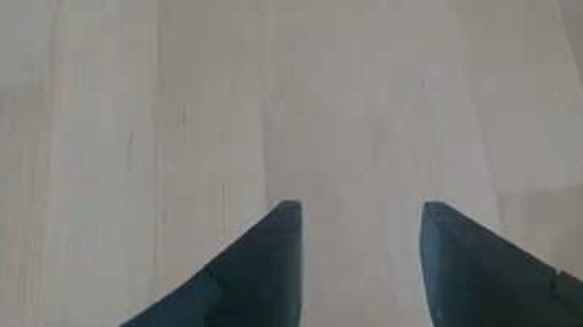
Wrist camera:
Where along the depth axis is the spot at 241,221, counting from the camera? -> Approx. 22.0 centimeters.
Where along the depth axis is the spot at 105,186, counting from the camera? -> Approx. 23.0 centimeters.
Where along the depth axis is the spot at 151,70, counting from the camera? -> Approx. 24.8 centimeters.
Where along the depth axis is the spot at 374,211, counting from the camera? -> Approx. 21.6 centimeters.
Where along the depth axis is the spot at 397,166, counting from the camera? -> Approx. 22.1 centimeters.
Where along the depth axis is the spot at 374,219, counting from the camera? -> Approx. 21.5 centimeters.
